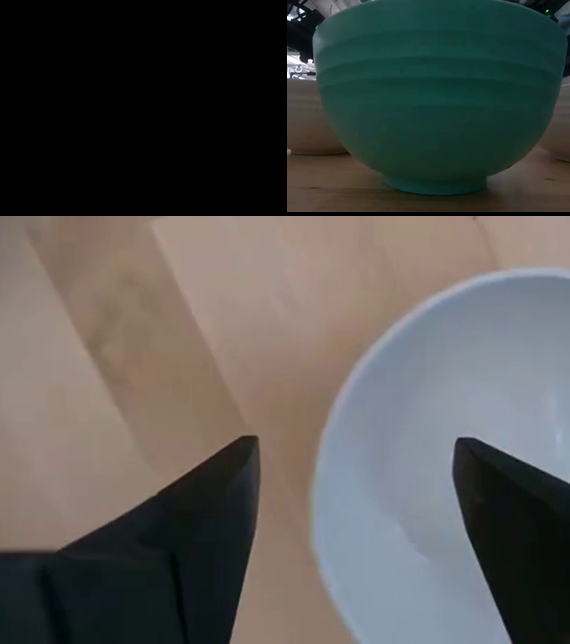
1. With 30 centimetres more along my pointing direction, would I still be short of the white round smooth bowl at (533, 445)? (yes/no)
no
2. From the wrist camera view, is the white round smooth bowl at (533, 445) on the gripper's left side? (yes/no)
no
